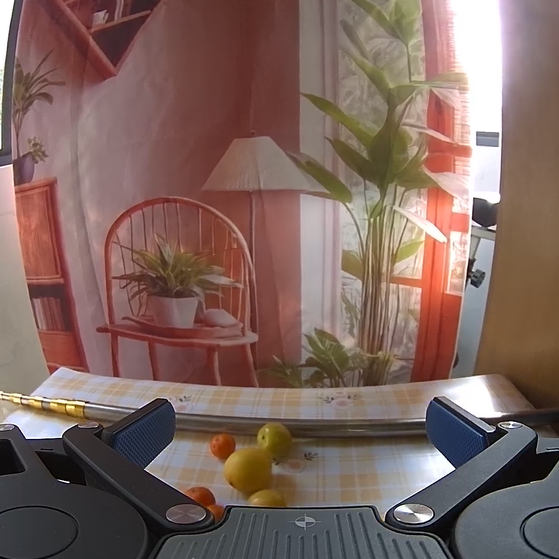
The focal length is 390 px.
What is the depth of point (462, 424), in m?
0.104
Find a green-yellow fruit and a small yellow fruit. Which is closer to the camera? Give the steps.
Green-yellow fruit: at (275, 439), depth ≈ 49.0 cm
Small yellow fruit: at (266, 497), depth ≈ 38.7 cm
Compare the depths: 38.7 < 49.0
Closer to the camera: small yellow fruit
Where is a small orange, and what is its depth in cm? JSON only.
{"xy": [222, 444], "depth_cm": 49.4}
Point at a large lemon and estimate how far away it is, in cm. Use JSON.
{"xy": [248, 469], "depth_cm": 42.7}
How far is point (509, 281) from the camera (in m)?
0.660
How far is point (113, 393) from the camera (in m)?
0.648
